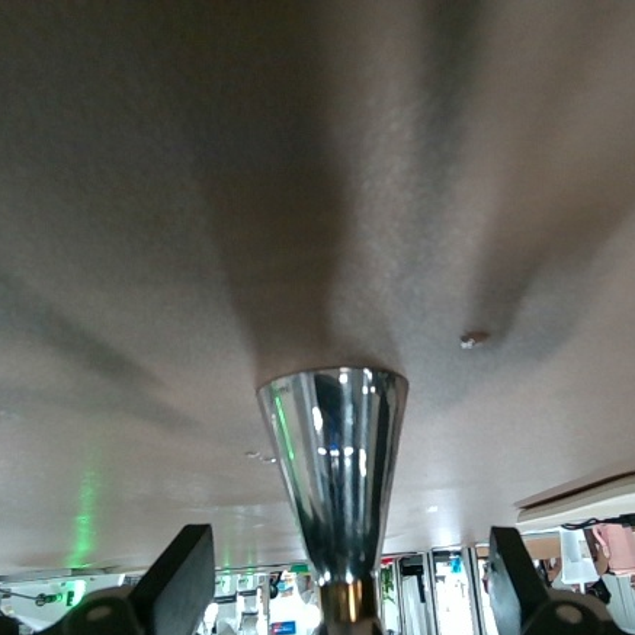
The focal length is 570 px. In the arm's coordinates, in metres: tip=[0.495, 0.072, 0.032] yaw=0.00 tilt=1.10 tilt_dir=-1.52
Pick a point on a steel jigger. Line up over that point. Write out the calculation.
Steel jigger: pixel (333, 471)
Where the gripper would land: (337, 420)
Gap right in the picture ~ 0.000 m
Gap up in the picture ~ 0.038 m, ignoring height (the point only appears below the landing spot because of the viewpoint)
Picture right, in the arm's axes = (cos(yaw), sin(yaw)) = (cos(0.00), sin(0.00)) = (1.000, 0.000)
Picture up, in the arm's axes = (-sin(yaw), cos(yaw)) = (0.000, 1.000)
Move = gap right * picture right + gap up * picture up = 0.000 * (1.000, 0.000) + 0.038 * (0.000, 1.000) = (0.000, 0.038) m
Target = tip + move = (0.495, 0.072) + (0.000, 0.038) = (0.495, 0.110) m
Distance to move = sqrt(0.000**2 + 0.038**2) = 0.038 m
Already lined up (within 0.02 m)? 0.038 >= 0.02, so no
